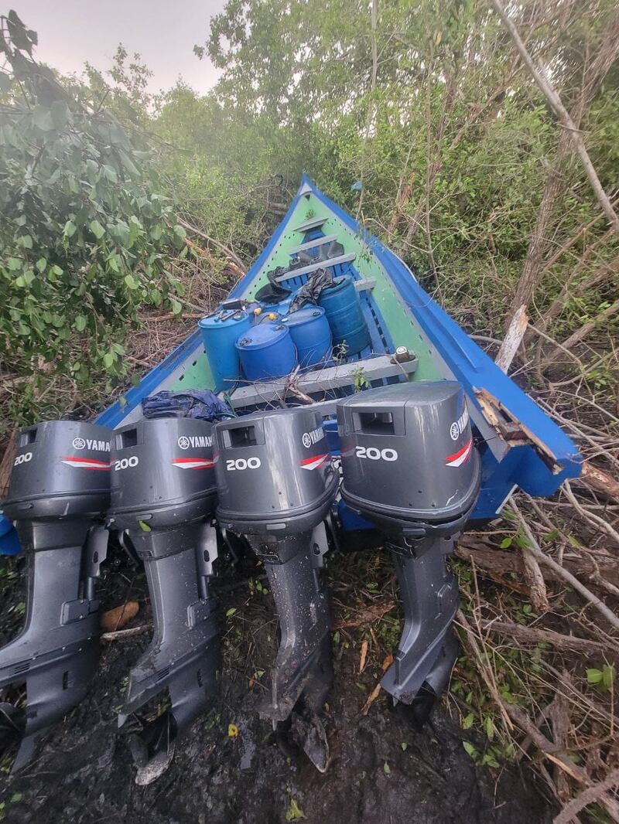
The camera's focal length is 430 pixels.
Nearer to camera: the outboard motor located at (288,549), or the crumpled fabric located at (186,406)? Answer: outboard motor
Is the surface at (58,561) farther from the camera than the blue plastic barrel located at (224,345)? Write 1 for yes and 0 for no. Answer: 0
Which is closest to the camera between the surface at (170,372) and the surface at (512,641)? Answer: surface at (512,641)
What is the distance between the camera and the wooden plank located at (323,379) in m? Leave out the unit. Answer: 3.29
